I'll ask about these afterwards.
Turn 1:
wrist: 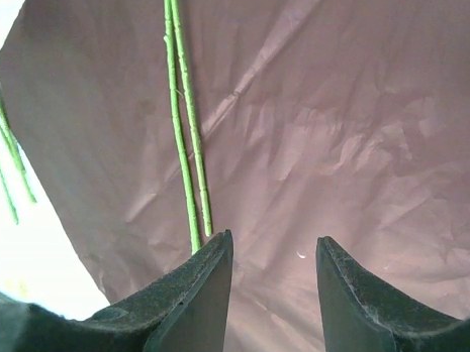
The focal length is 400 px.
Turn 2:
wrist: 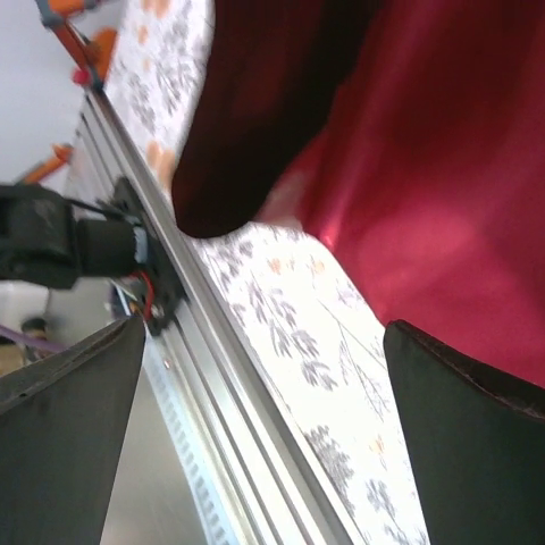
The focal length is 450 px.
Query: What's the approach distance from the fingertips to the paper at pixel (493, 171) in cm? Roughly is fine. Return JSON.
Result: {"answer_cm": 8}
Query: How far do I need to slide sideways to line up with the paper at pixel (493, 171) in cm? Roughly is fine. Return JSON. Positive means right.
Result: {"right_cm": 10}
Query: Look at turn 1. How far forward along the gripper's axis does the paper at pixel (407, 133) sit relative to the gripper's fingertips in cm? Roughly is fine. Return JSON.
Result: {"answer_cm": 10}
